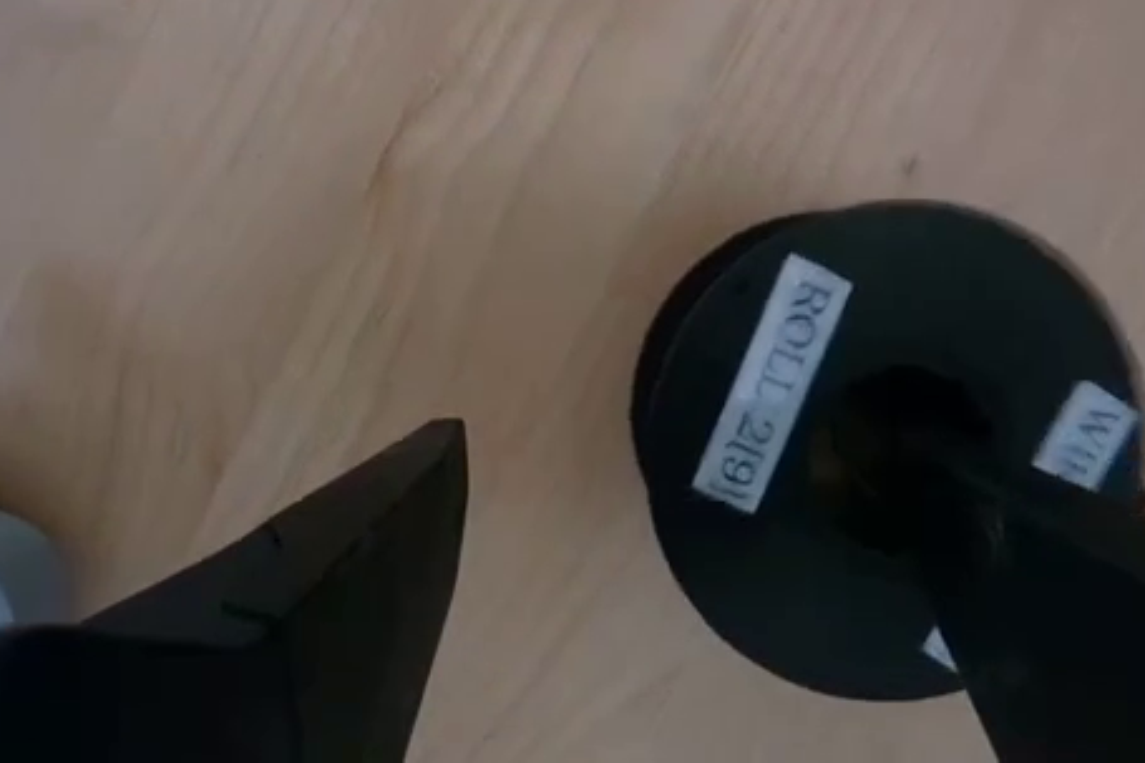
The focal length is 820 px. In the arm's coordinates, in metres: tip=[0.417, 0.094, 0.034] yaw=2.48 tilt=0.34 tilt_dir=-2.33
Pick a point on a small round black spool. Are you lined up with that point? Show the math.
Small round black spool: at (975, 331)
Where the gripper would land: (685, 460)
Error right in the image ≈ 0.038 m
Error up in the image ≈ 0.017 m
Image right, in the arm's axes = (cos(yaw), sin(yaw)) = (cos(2.48), sin(2.48)) = (-0.789, 0.614)
Image up, in the arm's axes = (-sin(yaw), cos(yaw)) = (-0.614, -0.789)
Move = error right × image right + error up × image up = 0.038 × (-0.789, 0.614) + 0.017 × (-0.614, -0.789) = (-0.040, 0.010) m
Target = tip + move = (0.417, 0.094) + (-0.040, 0.010) = (0.377, 0.104) m
Length of the move = √((-0.040)² + 0.010²) = 0.041 m
Lined up (within 0.02 m)? 0.041 ≥ 0.02, so no
